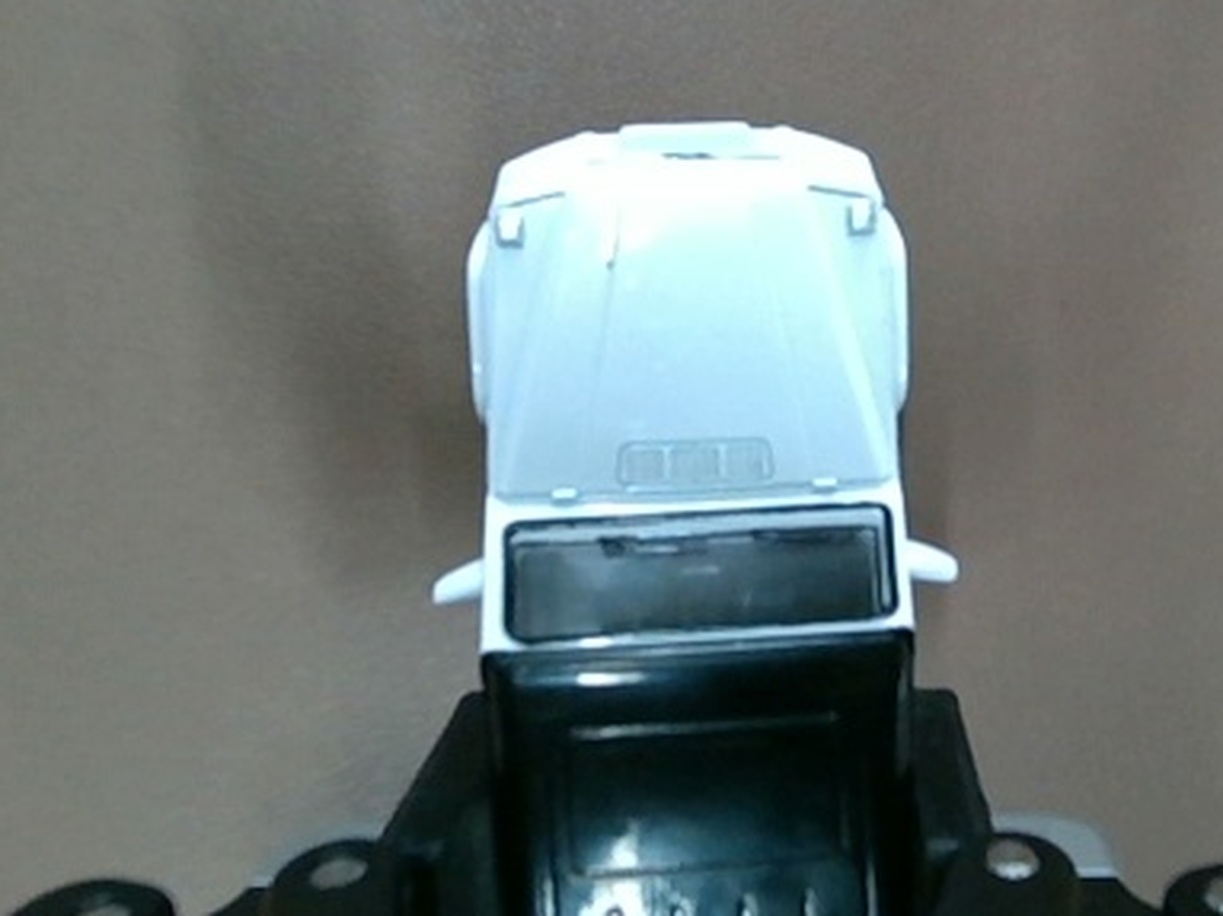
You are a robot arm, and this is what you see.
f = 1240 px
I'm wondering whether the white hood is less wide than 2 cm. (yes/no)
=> No
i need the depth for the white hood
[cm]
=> 12.8
